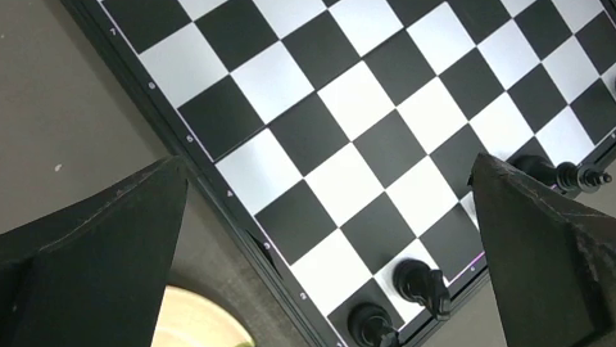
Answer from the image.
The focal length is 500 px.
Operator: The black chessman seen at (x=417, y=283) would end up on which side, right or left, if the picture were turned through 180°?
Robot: Left.
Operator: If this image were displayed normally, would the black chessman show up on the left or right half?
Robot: Right.
